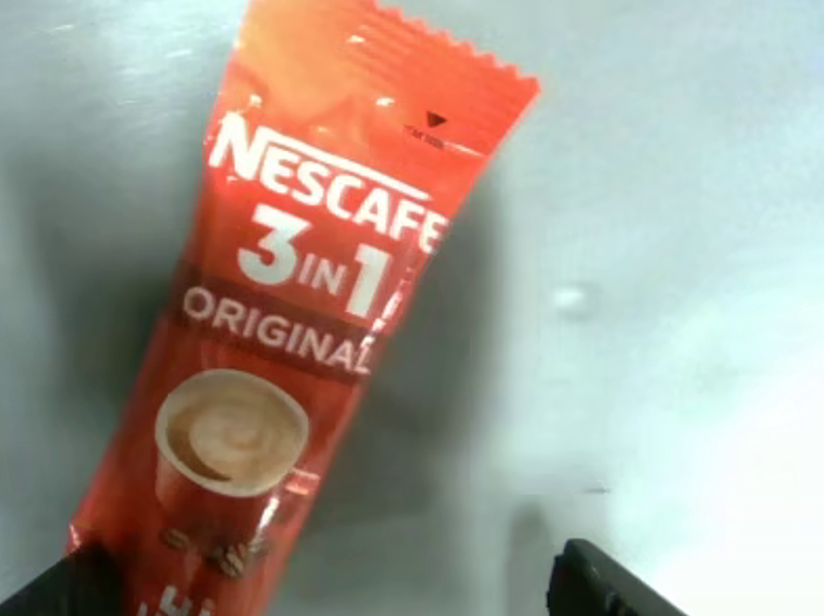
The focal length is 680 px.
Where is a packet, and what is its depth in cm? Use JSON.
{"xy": [365, 112], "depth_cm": 8.6}
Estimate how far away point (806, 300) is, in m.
0.117
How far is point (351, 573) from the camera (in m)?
0.109
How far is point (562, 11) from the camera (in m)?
0.096
